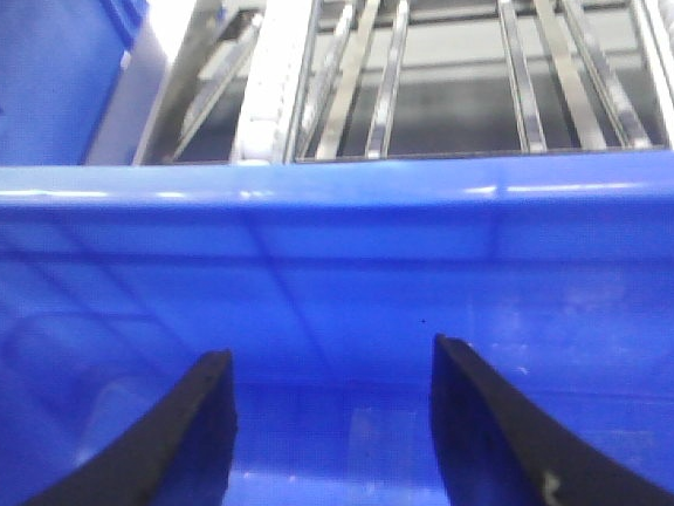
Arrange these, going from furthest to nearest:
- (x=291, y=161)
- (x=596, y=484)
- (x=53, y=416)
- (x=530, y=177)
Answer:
(x=291, y=161) > (x=53, y=416) > (x=530, y=177) > (x=596, y=484)

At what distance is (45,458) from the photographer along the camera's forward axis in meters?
0.269

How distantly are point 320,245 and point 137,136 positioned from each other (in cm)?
26.4

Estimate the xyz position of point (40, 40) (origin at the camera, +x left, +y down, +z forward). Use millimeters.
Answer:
(183, -131, 350)

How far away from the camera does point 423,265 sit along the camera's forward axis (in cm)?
17.3

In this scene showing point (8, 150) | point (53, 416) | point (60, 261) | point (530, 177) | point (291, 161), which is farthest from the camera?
point (291, 161)

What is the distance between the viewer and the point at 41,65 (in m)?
0.352

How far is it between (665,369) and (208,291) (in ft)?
0.566

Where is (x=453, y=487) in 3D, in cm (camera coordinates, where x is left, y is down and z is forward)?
(-2.1, 4.2, 10.6)

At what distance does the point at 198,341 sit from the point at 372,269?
0.351 ft

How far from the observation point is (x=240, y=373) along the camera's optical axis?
282 mm

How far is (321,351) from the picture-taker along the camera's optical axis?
0.246 meters

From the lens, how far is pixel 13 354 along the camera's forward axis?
0.246 m

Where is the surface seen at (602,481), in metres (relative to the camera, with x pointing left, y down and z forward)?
(-0.031, 0.027, 0.069)

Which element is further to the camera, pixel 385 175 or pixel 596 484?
pixel 385 175

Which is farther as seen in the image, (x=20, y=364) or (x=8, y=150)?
(x=8, y=150)

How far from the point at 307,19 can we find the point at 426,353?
33.3 cm

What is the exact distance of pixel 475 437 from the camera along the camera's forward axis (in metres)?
0.091

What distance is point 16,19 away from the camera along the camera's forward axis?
1.064ft

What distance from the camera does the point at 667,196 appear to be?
0.135m

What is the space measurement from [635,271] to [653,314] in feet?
0.097

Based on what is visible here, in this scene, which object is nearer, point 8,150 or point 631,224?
point 631,224

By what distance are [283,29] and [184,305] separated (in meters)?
0.314
